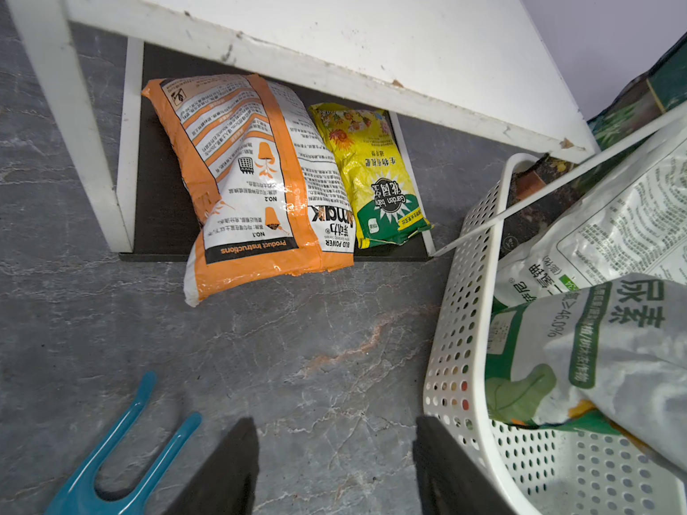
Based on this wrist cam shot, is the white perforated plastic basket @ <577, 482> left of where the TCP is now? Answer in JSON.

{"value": false}

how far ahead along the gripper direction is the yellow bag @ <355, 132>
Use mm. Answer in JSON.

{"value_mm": 251}

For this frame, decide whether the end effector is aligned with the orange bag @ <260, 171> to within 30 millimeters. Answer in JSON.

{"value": false}

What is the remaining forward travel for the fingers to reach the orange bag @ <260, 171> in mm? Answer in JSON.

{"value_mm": 139}

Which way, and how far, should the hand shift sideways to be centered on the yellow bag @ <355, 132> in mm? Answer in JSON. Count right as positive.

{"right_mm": 21}

